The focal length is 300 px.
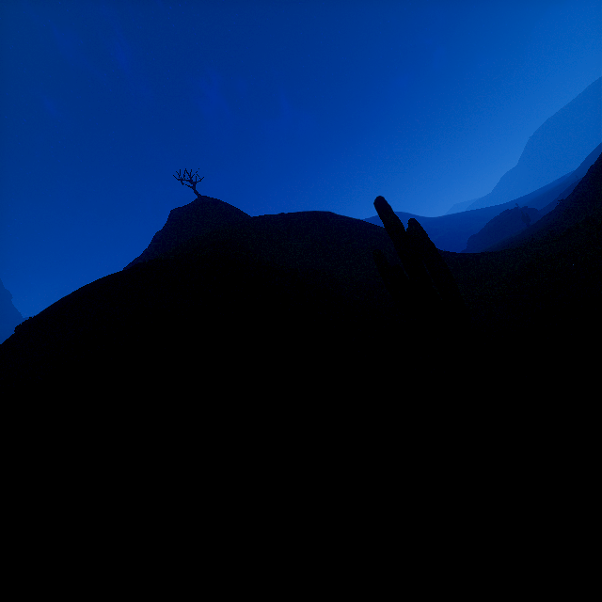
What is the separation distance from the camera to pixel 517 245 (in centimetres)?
2759

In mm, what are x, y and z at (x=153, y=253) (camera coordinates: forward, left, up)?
(30578, 14955, 4826)

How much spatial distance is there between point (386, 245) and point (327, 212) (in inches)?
264

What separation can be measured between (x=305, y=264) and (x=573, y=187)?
74.8 m

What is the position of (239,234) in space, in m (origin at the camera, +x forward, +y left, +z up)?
(19.91, 4.07, 4.39)

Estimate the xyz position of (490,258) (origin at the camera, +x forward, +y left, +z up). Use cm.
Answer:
(1998, -1258, 284)

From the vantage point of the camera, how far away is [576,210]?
78.5 ft

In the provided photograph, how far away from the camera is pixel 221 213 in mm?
31031

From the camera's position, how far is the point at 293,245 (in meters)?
23.1

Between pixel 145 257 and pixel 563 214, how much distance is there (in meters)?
39.0

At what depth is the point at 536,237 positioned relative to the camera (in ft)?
82.7

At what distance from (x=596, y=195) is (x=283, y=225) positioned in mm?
23469

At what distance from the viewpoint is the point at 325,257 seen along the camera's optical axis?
960 inches

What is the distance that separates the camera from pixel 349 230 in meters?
26.3

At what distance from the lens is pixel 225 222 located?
29859 millimetres

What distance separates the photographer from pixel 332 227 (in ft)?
86.5
